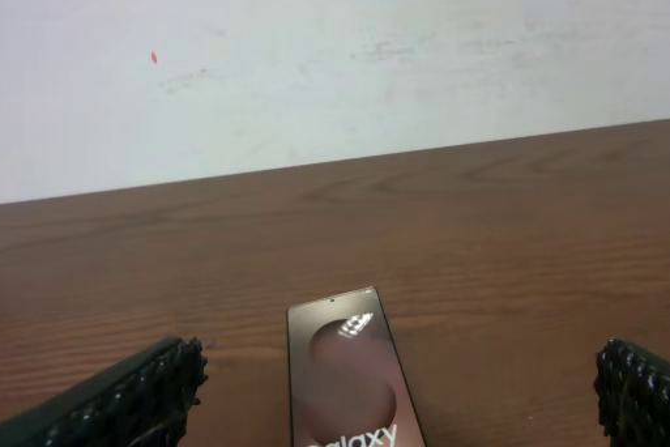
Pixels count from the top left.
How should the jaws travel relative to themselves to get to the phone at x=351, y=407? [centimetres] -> left: 3.0 cm, down: 15.4 cm, forward: 11.3 cm
